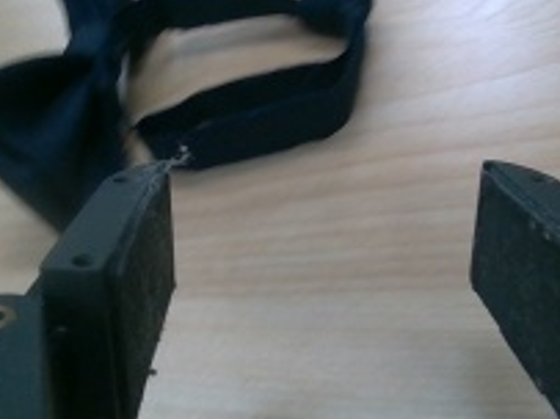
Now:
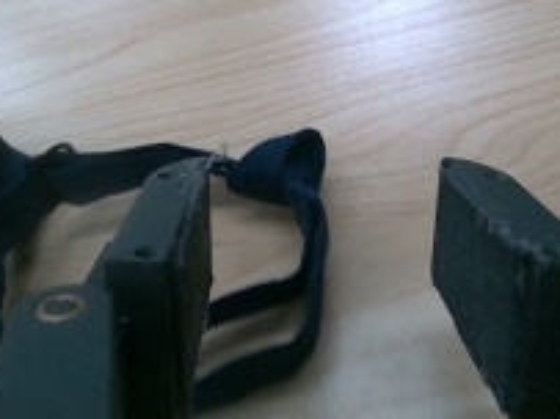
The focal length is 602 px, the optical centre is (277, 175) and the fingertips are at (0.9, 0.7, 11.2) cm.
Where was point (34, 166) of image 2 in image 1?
out of view
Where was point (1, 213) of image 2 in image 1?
[123, 19]
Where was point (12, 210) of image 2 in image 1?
[131, 20]
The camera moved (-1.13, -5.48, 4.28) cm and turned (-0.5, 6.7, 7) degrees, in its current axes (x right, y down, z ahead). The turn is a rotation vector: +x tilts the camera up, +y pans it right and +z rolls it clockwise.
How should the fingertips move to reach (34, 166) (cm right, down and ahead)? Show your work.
In image 1: out of view, so can't triangulate
Estimated depth ≈ 16.0 cm
Right of the camera = (x - centre x) × depth / focal length = (34 - 277) × 16.0 / 602 = -6.5 cm
Down from the camera = (y - centre y) × depth / focal length = (166 - 175) × 16.0 / 602 = -0.2 cm
Offset = (right, down, depth) - fingertips = (-6.5, -0.2, 16.0) - (0.9, 0.7, 11.2) = (-7.4, -0.9, 4.8) cm
Between the fingers? no
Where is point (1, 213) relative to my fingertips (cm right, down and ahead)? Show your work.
In image 1: (123, 19)
Lens distortion: small
Corrected for the turn = (123, 19) rotated by (0.5, -6.7, -7) degrees = (26, 32)
Shift in y = 32 - 213 = -181 px
Pixels from centre = 32 - 175 = -143 px
Depth = (focal length × move down - pixels from centre × move ahead) / shift = (602 × (-5.48) - (-143) × 4.28) / (-181) = (-3298.96 - (-612.04)) / (-181) = -2686.92 / (-181) = 14.8 cm
Right of the camera = (x - centre x) × depth / focal length = (1 - 277) × 14.8 / 602 = -6.8 cm
Down from the camera = (y - centre y) × depth / focal length = (213 - 175) × 14.8 / 602 = 0.9 cm
Offset = (right, down, depth) - fingertips = (-6.8, 0.9, 14.8) - (0.9, 0.7, 11.2) = (-7.7, 0.2, 3.6) cm
Between the fingers? no
